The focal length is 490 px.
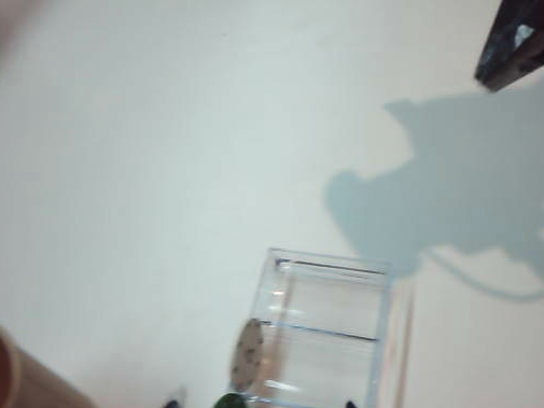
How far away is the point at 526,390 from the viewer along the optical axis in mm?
240

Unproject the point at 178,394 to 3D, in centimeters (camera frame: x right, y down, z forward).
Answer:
(-5.2, 10.6, 27.2)

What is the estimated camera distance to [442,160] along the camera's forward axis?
331 mm

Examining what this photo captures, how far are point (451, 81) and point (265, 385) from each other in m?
0.26

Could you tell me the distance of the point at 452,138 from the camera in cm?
34.0

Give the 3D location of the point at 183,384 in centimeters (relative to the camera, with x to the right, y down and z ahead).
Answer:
(-4.9, 10.1, 27.4)

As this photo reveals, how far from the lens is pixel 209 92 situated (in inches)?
16.14

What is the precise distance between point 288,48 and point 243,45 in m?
0.04

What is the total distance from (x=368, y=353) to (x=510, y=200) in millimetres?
136

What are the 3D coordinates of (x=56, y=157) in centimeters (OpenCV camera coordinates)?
(-16.6, -3.5, 39.5)

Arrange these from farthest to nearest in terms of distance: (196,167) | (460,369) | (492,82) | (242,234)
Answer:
1. (196,167)
2. (242,234)
3. (460,369)
4. (492,82)

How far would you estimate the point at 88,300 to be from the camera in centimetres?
31.6

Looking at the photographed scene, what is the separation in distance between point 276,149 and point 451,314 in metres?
0.17

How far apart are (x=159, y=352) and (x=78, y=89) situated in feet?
0.85

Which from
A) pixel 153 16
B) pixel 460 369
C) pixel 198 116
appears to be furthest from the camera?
pixel 153 16

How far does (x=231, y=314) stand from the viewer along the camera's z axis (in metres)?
0.29

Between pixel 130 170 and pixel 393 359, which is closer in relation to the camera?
pixel 393 359

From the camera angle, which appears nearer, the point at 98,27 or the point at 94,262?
the point at 94,262

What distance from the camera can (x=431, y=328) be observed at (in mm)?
266

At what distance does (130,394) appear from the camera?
0.906ft

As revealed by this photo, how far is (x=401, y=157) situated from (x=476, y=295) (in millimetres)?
111

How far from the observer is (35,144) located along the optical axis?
1.338ft

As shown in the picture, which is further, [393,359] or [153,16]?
[153,16]
